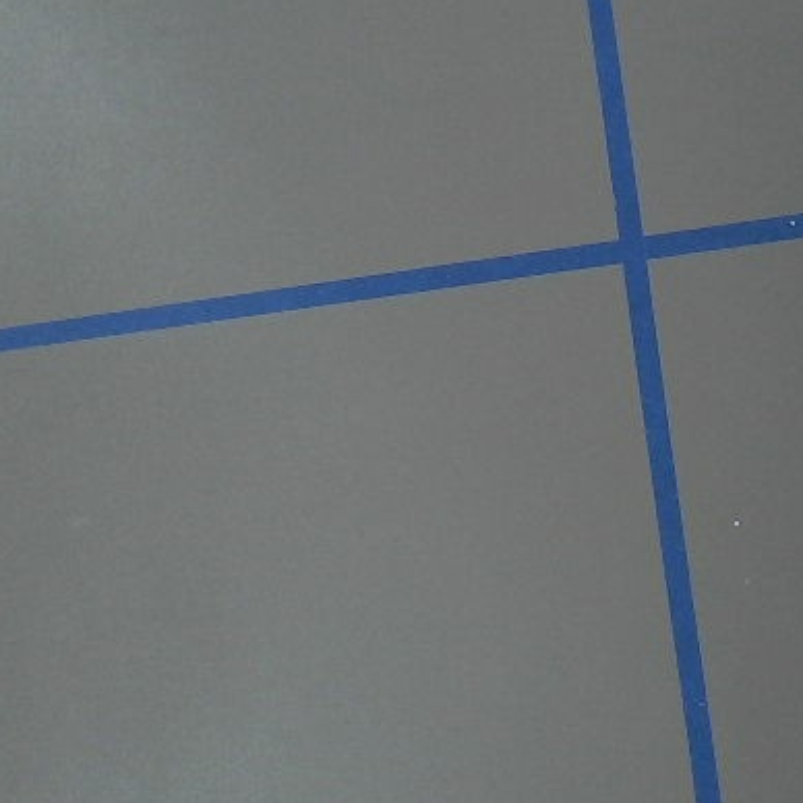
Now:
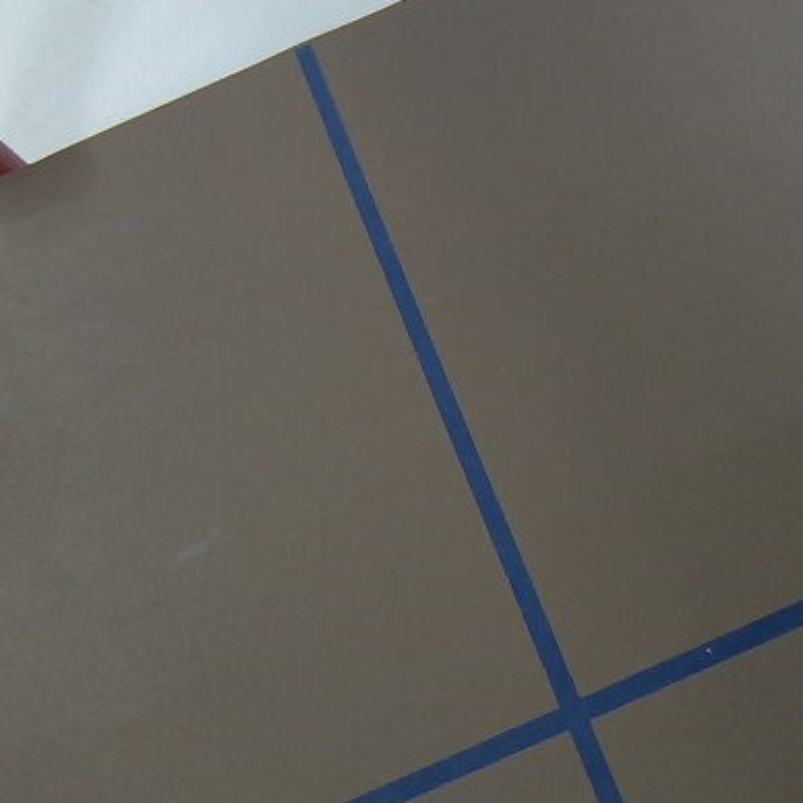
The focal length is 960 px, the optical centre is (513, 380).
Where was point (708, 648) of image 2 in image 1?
[794, 220]
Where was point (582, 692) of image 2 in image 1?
[647, 230]
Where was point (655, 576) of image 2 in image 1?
[761, 132]
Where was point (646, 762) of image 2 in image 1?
[693, 314]
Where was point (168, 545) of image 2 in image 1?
out of view
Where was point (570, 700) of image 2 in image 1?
[632, 235]
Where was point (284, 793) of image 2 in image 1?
[314, 251]
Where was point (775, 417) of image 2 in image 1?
out of view
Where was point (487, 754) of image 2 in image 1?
[532, 265]
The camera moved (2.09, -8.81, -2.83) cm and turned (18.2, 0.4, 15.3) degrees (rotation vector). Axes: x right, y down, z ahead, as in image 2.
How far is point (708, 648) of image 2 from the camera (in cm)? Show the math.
In image 1: (794, 220)
Lens distortion: small
With the camera's turn undone = (794, 220) rotated by (-18.2, -0.4, -15.3) degrees = (772, 457)
Shift in y = 457 − 648 = -191 px
Pixels from centre = 457 − 380 = 77 px
Depth = (focal length × move down − pixels from centre × move ahead) / shift = (960 × (-8.81) − 77 × (-2.83)) / (-191) = (-8457.6 − (-217.91)) / (-191) = -8239.69 / (-191) = 43.1 cm
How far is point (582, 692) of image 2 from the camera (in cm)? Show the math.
In image 1: (647, 230)
Lens distortion: small
With the camera's turn undone = (647, 230) rotated by (-18.2, -0.4, -15.3) degrees = (636, 505)
Shift in y = 505 − 692 = -187 px
Pixels from centre = 505 − 380 = 125 px
Depth = (focal length × move down − pixels from centre × move ahead) / shift = (960 × (-8.81) − 125 × (-2.83)) / (-187) = (-8457.6 − (-353.75)) / (-187) = -8103.85 / (-187) = 43.3 cm
